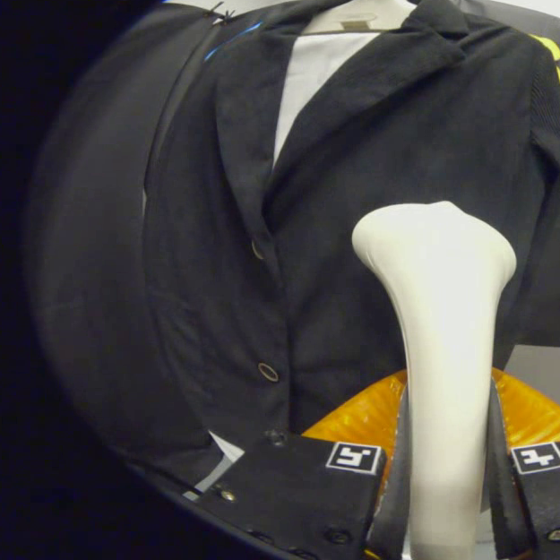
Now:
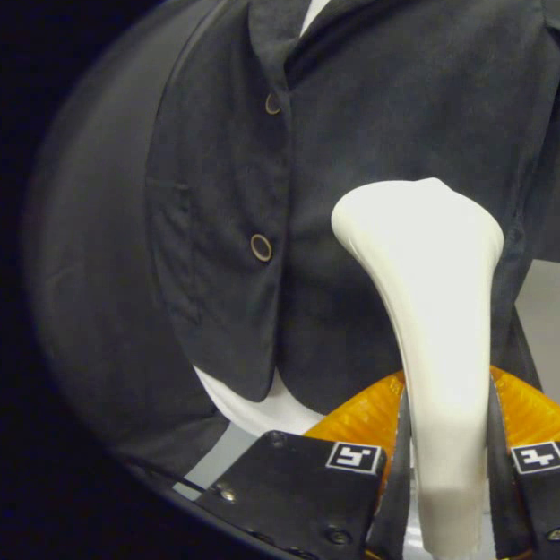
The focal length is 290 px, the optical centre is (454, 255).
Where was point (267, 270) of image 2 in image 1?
[276, 391]
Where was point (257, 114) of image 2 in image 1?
[244, 257]
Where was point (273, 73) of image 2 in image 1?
[251, 215]
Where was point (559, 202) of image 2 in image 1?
[542, 274]
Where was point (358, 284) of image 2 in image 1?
hidden
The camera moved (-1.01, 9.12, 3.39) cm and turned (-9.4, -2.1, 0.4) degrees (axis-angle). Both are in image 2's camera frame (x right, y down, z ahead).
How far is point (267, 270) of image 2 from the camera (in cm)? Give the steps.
Match in image 1: (276, 391)
Lens distortion: too large to triangulate
Depth by eye ~ 17.8 cm
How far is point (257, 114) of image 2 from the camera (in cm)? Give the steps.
Match in image 1: (244, 257)
Lens distortion: too large to triangulate
Depth by eye ~ 14.5 cm
